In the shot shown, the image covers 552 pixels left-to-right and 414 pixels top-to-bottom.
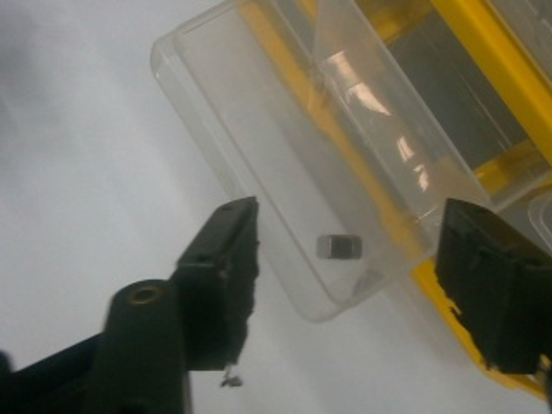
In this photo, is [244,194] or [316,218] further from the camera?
[316,218]

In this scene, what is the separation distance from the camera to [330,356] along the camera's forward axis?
311 mm

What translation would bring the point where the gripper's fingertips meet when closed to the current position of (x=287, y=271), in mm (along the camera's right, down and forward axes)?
(-16, 16, 18)

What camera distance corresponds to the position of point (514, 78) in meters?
0.12

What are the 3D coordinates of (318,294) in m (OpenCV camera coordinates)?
(0.014, 0.029, 0.125)

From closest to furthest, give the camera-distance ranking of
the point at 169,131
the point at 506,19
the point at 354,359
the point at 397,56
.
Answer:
the point at 506,19 → the point at 397,56 → the point at 354,359 → the point at 169,131

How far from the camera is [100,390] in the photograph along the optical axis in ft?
0.17

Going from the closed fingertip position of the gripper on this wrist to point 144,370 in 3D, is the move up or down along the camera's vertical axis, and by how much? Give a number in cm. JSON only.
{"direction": "down", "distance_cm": 1.6}

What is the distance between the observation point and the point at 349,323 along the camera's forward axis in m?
0.31

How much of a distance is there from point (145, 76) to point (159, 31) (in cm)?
4.5

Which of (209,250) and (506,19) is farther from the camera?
(506,19)

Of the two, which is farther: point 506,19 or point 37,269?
point 37,269

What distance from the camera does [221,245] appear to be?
78 mm

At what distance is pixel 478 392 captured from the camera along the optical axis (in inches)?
11.92

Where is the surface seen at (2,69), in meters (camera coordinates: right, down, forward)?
(-0.238, -0.120, 0.351)

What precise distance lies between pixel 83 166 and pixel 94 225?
0.171 ft

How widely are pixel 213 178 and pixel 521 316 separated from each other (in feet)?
0.95

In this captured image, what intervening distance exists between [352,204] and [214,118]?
21.5 centimetres

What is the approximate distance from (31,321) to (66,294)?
1.28 inches

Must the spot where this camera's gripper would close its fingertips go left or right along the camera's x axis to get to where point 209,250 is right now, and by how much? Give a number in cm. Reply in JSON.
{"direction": "left", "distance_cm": 3.3}

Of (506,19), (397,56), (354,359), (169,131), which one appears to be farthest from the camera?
(169,131)

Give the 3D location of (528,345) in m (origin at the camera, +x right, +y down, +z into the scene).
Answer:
(0.049, 0.027, 0.068)

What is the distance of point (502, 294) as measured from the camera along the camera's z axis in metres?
0.07

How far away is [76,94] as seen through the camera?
0.35 m

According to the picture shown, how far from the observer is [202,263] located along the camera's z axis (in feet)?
0.24

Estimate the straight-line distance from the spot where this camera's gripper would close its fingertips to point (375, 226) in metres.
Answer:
0.22

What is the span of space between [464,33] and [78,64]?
1.108 feet
